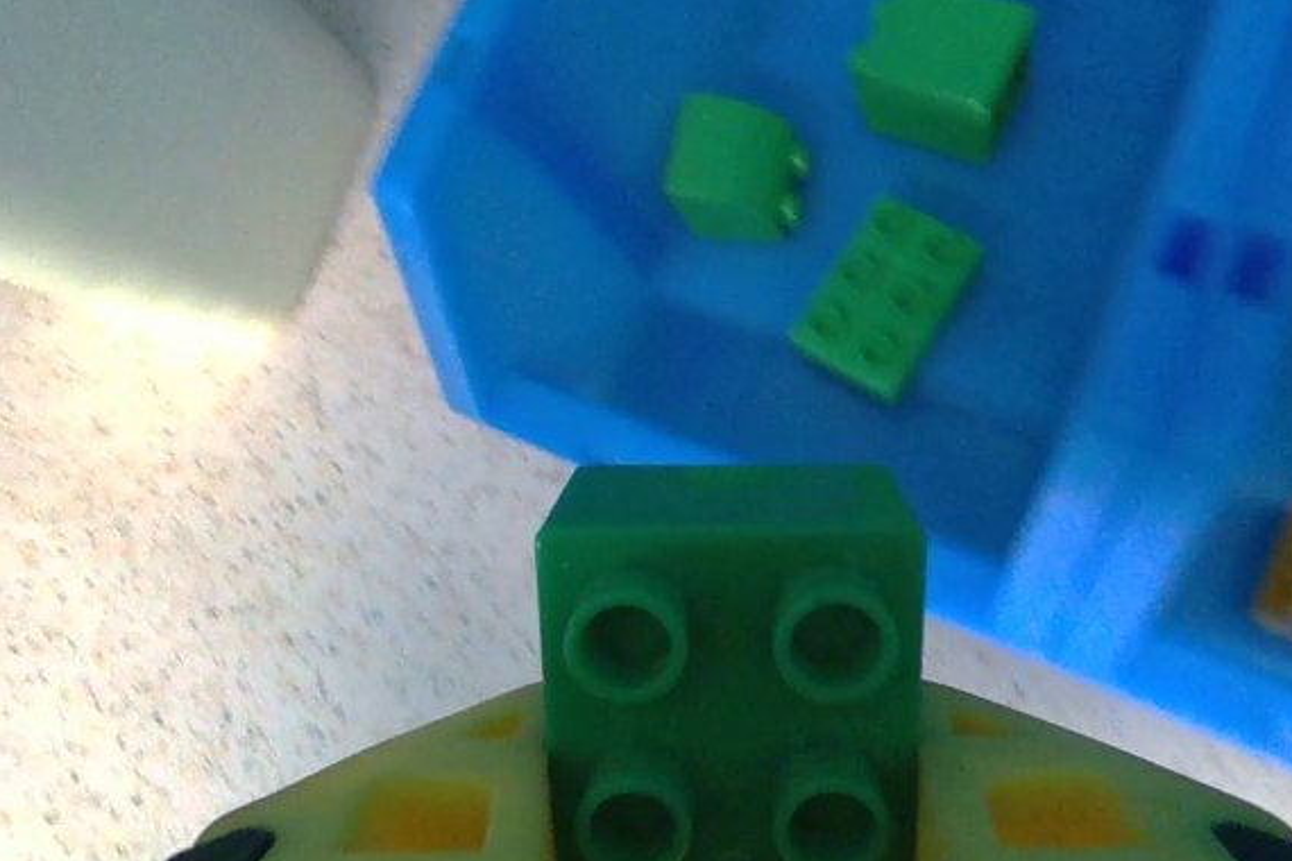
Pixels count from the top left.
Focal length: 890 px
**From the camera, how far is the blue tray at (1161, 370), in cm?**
13.0

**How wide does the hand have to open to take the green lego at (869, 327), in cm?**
3.2

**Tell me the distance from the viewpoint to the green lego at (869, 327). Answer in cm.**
23.7

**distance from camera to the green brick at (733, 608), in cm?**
7.0

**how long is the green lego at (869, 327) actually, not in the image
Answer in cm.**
4.8

